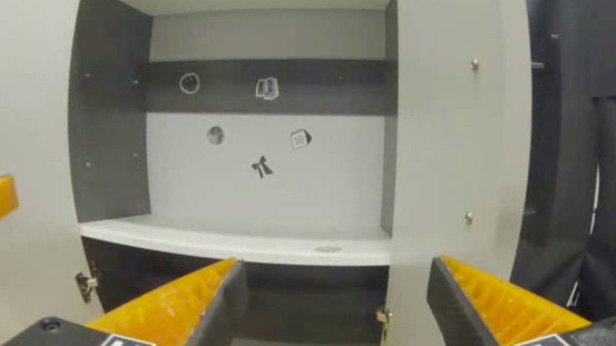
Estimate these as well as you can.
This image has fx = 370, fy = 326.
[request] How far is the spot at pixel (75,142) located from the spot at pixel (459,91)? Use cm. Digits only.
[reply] 53.4
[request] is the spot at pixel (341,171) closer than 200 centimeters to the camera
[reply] Yes
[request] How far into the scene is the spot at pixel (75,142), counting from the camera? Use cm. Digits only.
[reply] 47.3
